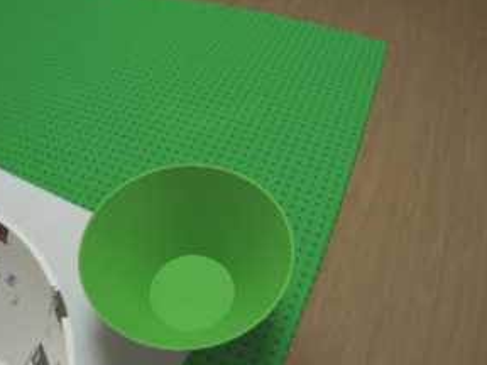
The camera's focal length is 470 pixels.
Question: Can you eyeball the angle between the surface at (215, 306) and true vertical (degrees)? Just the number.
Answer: 89

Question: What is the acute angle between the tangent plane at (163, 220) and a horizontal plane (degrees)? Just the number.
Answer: 61

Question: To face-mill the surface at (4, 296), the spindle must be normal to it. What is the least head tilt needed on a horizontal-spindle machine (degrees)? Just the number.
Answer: 31

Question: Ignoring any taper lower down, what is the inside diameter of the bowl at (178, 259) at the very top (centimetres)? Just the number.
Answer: 12.9

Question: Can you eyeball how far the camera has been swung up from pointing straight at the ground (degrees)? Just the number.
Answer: 40

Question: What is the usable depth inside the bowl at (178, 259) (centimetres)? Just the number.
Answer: 6.2

